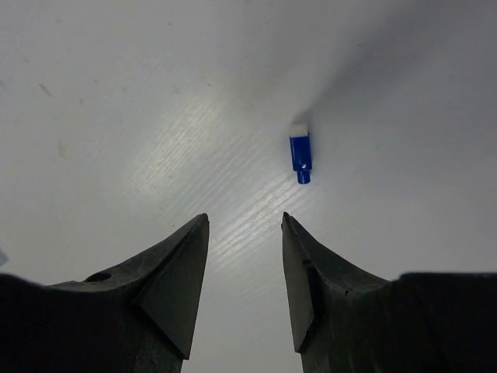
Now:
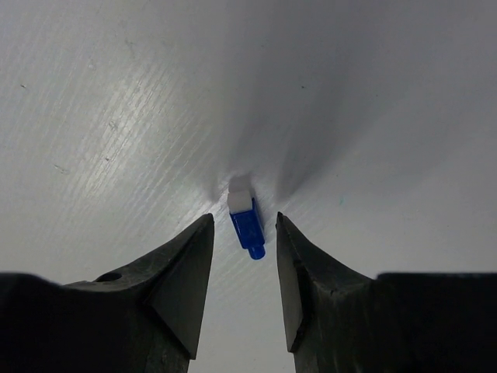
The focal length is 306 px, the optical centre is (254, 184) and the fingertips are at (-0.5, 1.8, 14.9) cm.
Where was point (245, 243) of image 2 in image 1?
[296, 166]
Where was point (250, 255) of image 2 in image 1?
[297, 179]
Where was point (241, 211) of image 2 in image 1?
[298, 136]
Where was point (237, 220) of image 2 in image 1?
[293, 143]
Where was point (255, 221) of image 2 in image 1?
[308, 148]
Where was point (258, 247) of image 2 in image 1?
[305, 171]
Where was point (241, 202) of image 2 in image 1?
[298, 130]
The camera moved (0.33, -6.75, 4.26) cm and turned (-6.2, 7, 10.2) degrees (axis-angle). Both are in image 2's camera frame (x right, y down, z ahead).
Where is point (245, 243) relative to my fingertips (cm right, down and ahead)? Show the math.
Same point in image 1: (296, 166)
Lens distortion: small
Corrected for the turn = (296, 166) rotated by (6.2, -7, -10.2) degrees = (252, 129)
Disparity in y = 129 - 243 = -114 px
Pixels from centre = 129 - 184 = -55 px
Depth = (focal length * move down - pixels from centre * move ahead) / disparity = (306 * (-6.75) - (-55) * 4.26) / (-114) = (-2065.5 - (-234.3)) / (-114) = -1831.2 / (-114) = 16.1 cm
Right of the camera = (x - centre x) * depth / focal length = (245 - 254) * 16.1 / 306 = -0.5 cm
Down from the camera = (y - centre y) * depth / focal length = (243 - 184) * 16.1 / 306 = 3.1 cm
Offset = (right, down, depth) - fingertips = (-0.5, 3.1, 16.1) - (-0.5, 1.8, 14.9) = (0.0, 1.3, 1.2) cm
Between the fingers? maybe
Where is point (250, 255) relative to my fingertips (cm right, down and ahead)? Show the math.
Same point in image 1: (297, 179)
Lens distortion: small
Corrected for the turn = (297, 179) rotated by (6.2, -7, -10.2) degrees = (255, 142)
Disparity in y = 142 - 255 = -113 px
Pixels from centre = 142 - 184 = -42 px
Depth = (focal length * move down - pixels from centre * move ahead) / disparity = (306 * (-6.75) - (-42) * 4.26) / (-113) = (-2065.5 - (-178.92)) / (-113) = -1886.58 / (-113) = 16.7 cm
Right of the camera = (x - centre x) * depth / focal length = (250 - 254) * 16.7 / 306 = -0.2 cm
Down from the camera = (y - centre y) * depth / focal length = (255 - 184) * 16.7 / 306 = 3.9 cm
Offset = (right, down, depth) - fingertips = (-0.2, 3.9, 16.7) - (-0.5, 1.8, 14.9) = (0.3, 2.1, 1.8) cm
Between the fingers? no
